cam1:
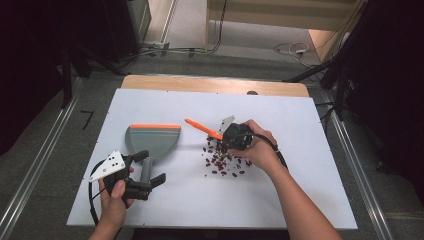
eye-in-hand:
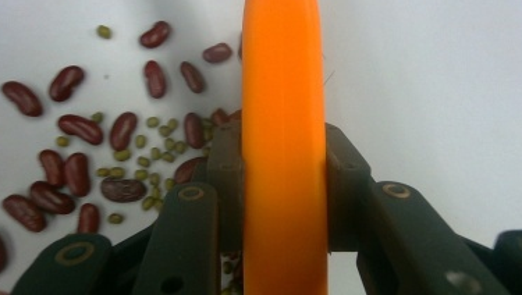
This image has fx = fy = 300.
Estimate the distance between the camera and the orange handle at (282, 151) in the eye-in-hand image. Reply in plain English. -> The camera sees the orange handle at (282, 151) in the eye-in-hand image at a depth of 2.5 inches.
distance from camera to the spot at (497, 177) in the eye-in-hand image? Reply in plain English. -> Looking through the camera, the spot at (497, 177) in the eye-in-hand image is about 7.5 inches away.
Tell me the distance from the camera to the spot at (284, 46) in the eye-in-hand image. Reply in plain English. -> The scene depth at the spot at (284, 46) in the eye-in-hand image is 2.6 inches.
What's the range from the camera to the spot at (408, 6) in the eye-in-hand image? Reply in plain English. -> The z-distance from the camera to the spot at (408, 6) in the eye-in-hand image is 7.1 inches.
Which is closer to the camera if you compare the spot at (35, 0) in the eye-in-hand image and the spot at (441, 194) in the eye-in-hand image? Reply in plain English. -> Of the spot at (35, 0) in the eye-in-hand image and the spot at (441, 194) in the eye-in-hand image, the shallower in depth is the spot at (35, 0) in the eye-in-hand image.
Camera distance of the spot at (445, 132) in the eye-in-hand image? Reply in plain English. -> The spot at (445, 132) in the eye-in-hand image sits 7.1 inches from the camera.
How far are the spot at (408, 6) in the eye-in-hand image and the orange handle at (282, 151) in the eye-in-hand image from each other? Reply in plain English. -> A straight line from the spot at (408, 6) in the eye-in-hand image to the orange handle at (282, 151) in the eye-in-hand image would be 6.6 inches long.
